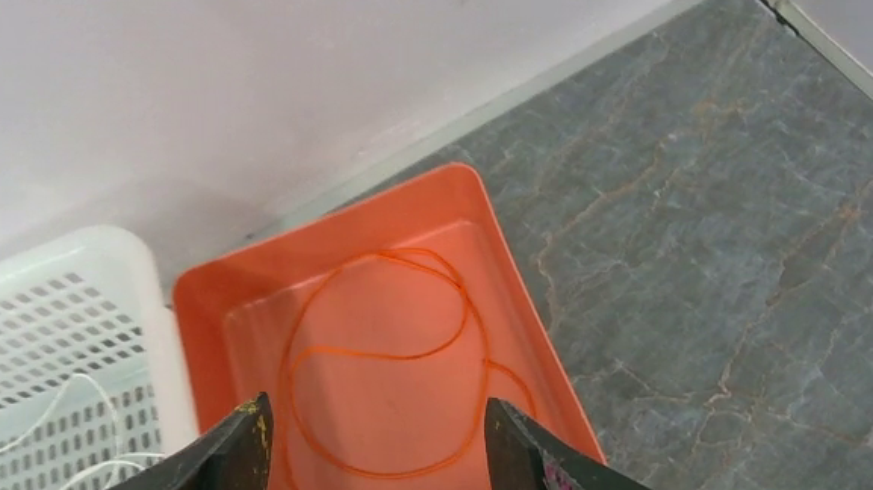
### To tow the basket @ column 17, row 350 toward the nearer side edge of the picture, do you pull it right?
No.

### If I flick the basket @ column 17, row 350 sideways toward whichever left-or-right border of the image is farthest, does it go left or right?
Right.

